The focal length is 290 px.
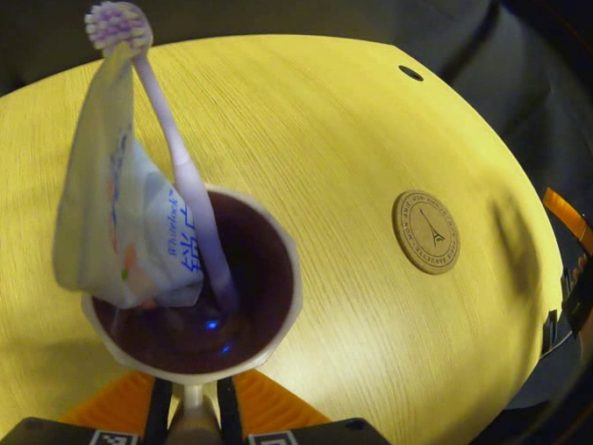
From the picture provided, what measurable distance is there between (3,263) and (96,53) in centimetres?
29.1

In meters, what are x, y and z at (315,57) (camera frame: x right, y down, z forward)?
(0.053, -0.271, 0.352)

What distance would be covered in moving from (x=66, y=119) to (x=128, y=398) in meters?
0.279

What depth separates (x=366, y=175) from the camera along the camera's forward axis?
0.883 ft

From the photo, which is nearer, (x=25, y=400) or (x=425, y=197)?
(x=25, y=400)

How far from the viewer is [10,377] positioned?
9.0 cm

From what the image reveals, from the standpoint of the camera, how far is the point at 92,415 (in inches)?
2.22

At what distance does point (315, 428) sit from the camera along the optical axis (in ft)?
0.227

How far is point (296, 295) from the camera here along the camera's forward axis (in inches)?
3.95

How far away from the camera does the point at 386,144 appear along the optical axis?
0.996 feet

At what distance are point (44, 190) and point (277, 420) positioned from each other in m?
0.244

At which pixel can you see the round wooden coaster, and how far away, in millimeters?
(426,232), 260 millimeters

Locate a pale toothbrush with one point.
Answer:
(162, 109)

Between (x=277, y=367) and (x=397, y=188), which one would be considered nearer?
(x=277, y=367)

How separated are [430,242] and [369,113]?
185 mm

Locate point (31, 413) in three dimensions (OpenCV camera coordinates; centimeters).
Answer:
(-17.2, 16.3, 8.5)

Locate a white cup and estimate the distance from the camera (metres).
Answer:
(282,267), 0.110 metres

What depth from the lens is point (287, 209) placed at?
0.226 metres

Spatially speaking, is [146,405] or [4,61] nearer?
[146,405]

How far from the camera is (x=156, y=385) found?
9.1 centimetres

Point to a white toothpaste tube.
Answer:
[116,215]
